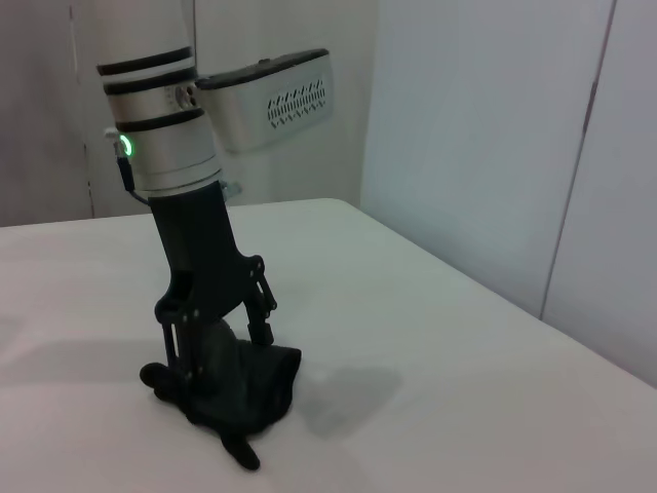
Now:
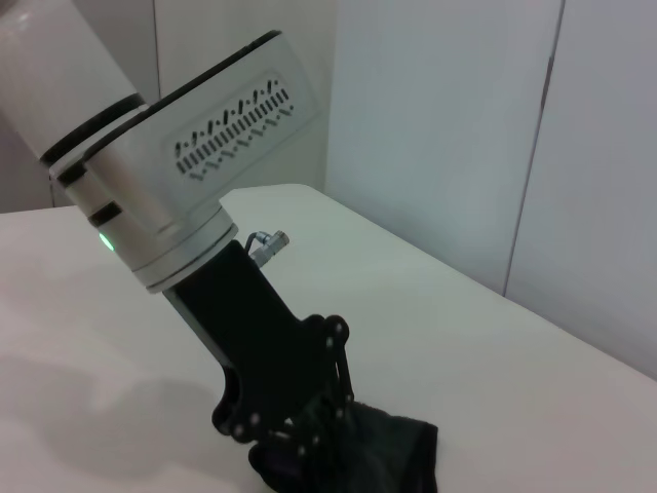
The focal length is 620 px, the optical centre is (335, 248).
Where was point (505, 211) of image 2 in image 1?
[543, 233]
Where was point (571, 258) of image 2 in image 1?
[610, 284]
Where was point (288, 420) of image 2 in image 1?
moved
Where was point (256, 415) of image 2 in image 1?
moved
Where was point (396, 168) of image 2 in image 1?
[432, 187]
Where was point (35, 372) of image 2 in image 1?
[79, 381]
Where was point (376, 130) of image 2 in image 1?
[412, 149]
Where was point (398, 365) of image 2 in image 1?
[434, 387]
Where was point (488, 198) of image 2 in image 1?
[525, 220]
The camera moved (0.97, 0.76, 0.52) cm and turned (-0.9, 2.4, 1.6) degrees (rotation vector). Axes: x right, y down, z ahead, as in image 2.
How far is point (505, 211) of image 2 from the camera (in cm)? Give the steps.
Same point in image 1: (543, 233)
Lens distortion: small
With the camera's turn undone = (543, 233) rotated by (0.9, -2.4, -1.6) degrees = (514, 218)
Disparity in x = 514 - 505 = 9 px, too small to triangulate
Depth ≈ 65.2 cm
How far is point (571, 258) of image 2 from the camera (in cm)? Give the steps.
Same point in image 1: (610, 284)
Lens distortion: small
With the camera's turn undone = (610, 284) rotated by (0.9, -2.4, -1.6) degrees = (580, 267)
Disparity in x = 580 - 571 = 9 px, too small to triangulate
Depth ≈ 59.2 cm
